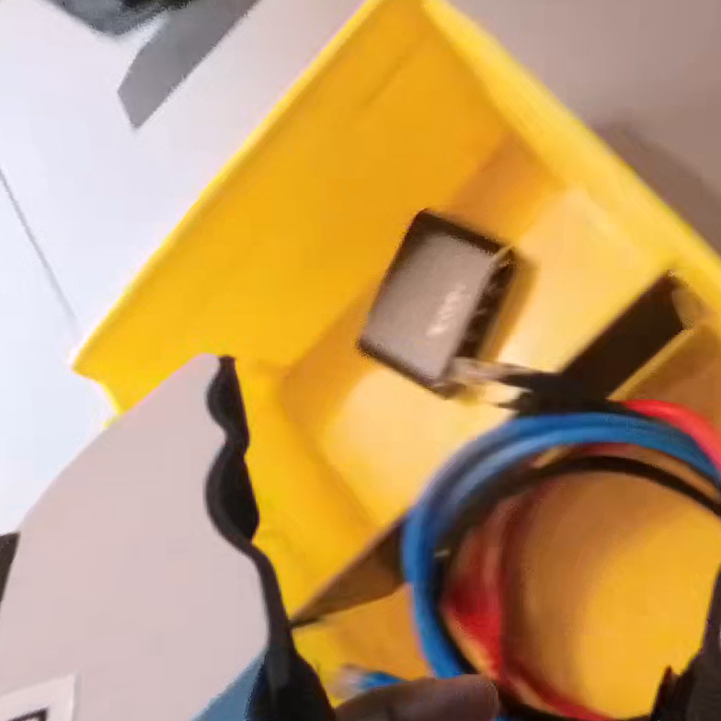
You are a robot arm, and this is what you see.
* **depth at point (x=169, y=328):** 13.7 in
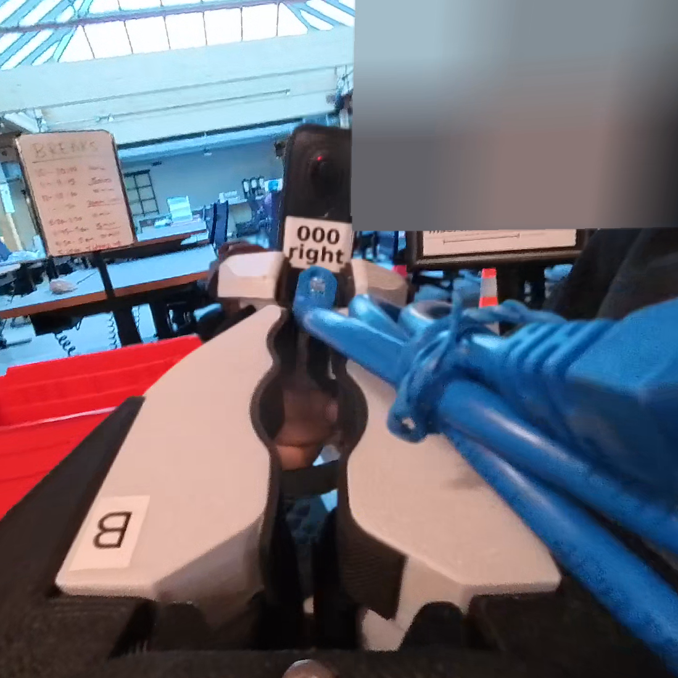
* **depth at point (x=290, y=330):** 4.8 in
